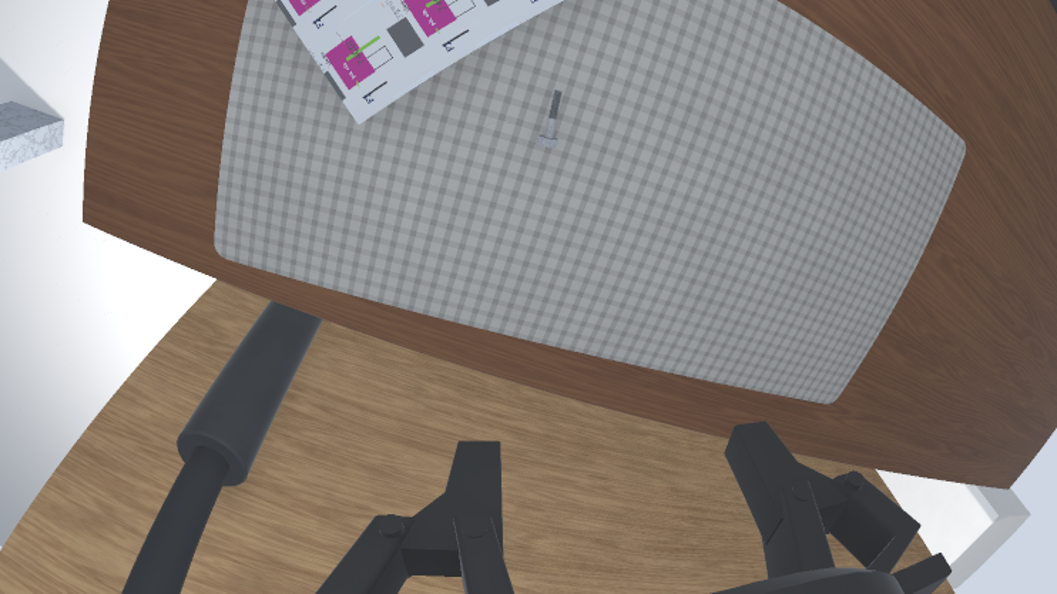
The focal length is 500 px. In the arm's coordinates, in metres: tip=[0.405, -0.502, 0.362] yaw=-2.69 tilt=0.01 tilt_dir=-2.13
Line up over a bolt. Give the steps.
Bolt: pixel (552, 120)
Where the gripper would land: (527, 163)
Gap right in the image ≈ 0.016 m
Gap up in the image ≈ 0.033 m
Image right, in the arm's axes = (cos(yaw), sin(yaw)) = (cos(-2.69), sin(-2.69)) = (-0.900, -0.436)
Image up, in the arm's axes = (-sin(yaw), cos(yaw)) = (0.436, -0.900)
Move = gap right × image right + gap up × image up = 0.016 × (-0.900, -0.436) + 0.033 × (0.436, -0.900) = (0.000, -0.037) m
Goal = tip + move = (0.405, -0.502) + (0.000, -0.037) = (0.405, -0.539) m
Distance to move = √(0.000² + (-0.037)²) = 0.037 m
Lined up before moving (within 0.02 m)? 0.037 ≥ 0.02, so no
